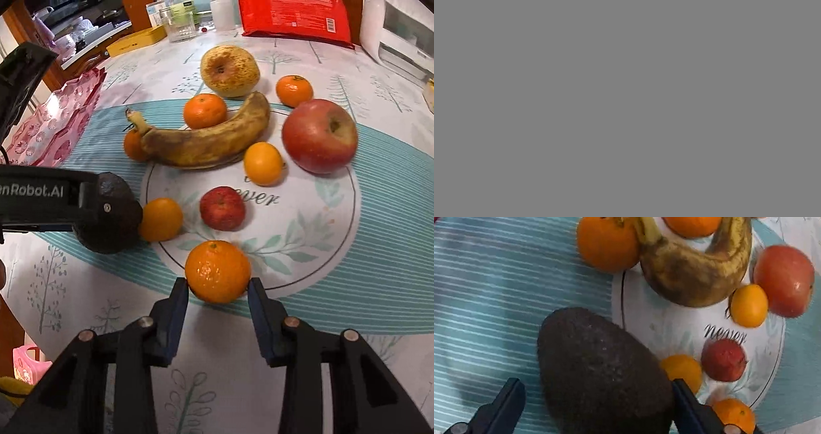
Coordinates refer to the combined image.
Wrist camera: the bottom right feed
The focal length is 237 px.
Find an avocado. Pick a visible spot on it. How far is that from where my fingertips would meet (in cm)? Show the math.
Where the fingertips would meet: at (592, 382), depth ≈ 13.1 cm
Avocado: at (604, 387), depth ≈ 8.7 cm
Forward = object depth - fingertip depth = 8.7 - 13.1 = -4.4 cm
Right of the fingertips ≈ 0.5 cm
Down from the fingertips ≈ -0.9 cm
Distance = √(forward² + right² + down²) = √((-4.4)² + 0.5² + (-0.9)²) = 4.5 cm
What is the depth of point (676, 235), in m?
0.158
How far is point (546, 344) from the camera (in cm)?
10.1
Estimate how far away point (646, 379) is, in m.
0.093
